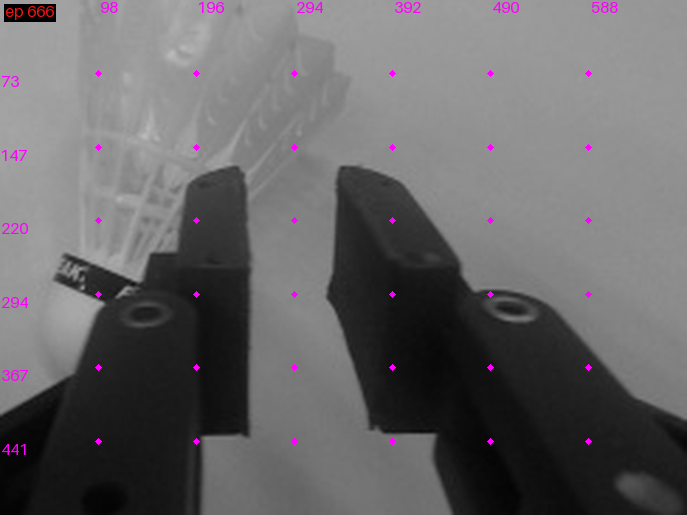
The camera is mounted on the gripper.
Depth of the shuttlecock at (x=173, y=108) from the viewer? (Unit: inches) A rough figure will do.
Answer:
5 inches
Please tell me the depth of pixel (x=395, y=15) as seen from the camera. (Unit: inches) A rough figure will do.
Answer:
7 inches
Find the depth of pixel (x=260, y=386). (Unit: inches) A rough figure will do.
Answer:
5 inches
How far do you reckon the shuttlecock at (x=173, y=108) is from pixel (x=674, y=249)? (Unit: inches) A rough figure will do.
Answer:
5 inches
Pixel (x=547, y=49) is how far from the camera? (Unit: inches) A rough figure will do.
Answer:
7 inches
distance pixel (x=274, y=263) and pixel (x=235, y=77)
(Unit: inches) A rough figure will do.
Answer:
2 inches
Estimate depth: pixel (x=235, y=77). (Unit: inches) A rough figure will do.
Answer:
6 inches
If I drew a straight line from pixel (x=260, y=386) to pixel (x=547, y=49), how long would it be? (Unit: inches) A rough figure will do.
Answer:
5 inches
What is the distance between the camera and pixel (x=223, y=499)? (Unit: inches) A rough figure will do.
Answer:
5 inches
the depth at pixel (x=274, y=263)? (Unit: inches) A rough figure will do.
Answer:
6 inches
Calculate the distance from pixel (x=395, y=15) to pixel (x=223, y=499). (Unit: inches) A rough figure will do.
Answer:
6 inches
